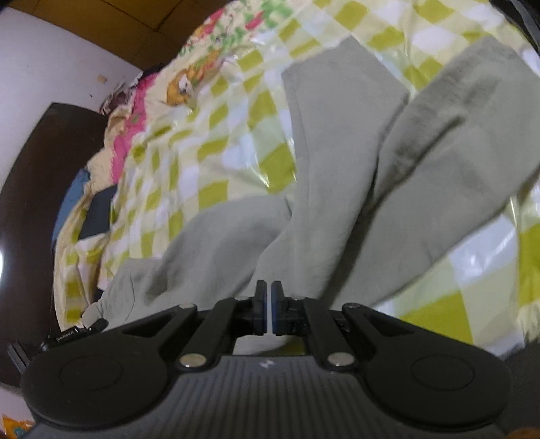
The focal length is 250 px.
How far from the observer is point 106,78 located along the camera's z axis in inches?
56.77

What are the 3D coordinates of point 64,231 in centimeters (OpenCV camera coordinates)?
(-73.6, 0.2, 68.9)

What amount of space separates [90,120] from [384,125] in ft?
5.248

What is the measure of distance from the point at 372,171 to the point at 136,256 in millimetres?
460

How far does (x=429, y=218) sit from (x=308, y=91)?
0.721 feet

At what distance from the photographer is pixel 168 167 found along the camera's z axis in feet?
1.569

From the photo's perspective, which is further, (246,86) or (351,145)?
(246,86)

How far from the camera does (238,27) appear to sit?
1.987 feet

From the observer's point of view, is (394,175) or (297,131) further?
(297,131)

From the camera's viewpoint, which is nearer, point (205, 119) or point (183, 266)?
point (183, 266)

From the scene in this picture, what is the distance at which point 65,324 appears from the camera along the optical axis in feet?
1.932

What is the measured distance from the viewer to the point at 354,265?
7.94 inches

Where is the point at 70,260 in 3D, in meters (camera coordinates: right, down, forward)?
(-0.644, 0.096, 0.627)

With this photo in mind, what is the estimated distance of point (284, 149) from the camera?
0.293 metres

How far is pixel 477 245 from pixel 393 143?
0.399 ft

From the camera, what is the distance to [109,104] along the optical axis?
1.244m

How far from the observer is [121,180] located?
2.206 feet

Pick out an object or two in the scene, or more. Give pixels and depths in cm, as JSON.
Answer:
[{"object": "checked bedsheet", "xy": [216, 142], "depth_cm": 40.3}, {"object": "pants", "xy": [337, 188], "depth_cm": 21.6}]
